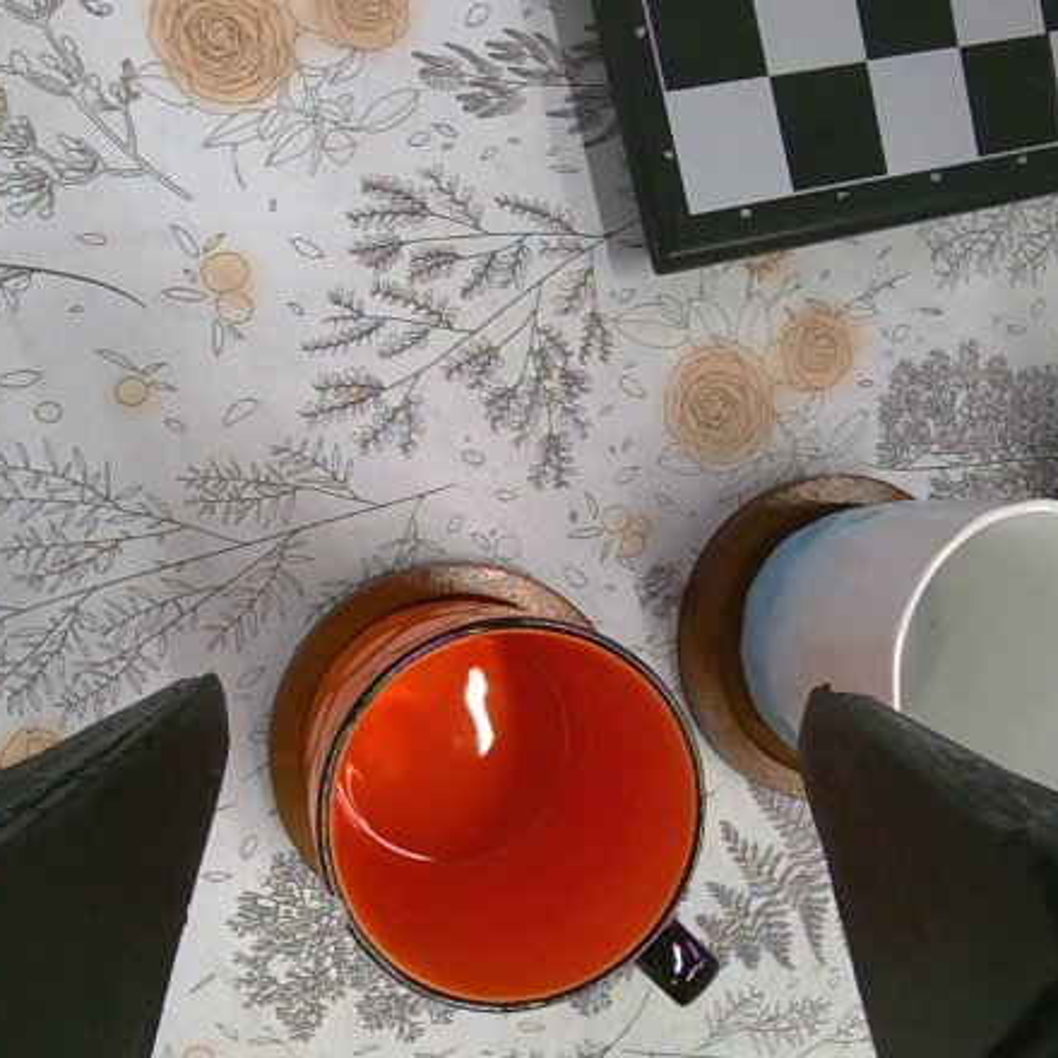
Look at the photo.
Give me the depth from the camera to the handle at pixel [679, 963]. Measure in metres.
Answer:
0.256 metres
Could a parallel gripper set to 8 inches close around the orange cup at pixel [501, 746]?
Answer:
yes
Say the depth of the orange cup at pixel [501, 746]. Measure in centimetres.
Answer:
30.8 centimetres
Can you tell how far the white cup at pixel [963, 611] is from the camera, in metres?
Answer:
0.337 metres
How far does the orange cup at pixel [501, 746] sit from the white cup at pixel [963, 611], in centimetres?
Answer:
15.8 centimetres
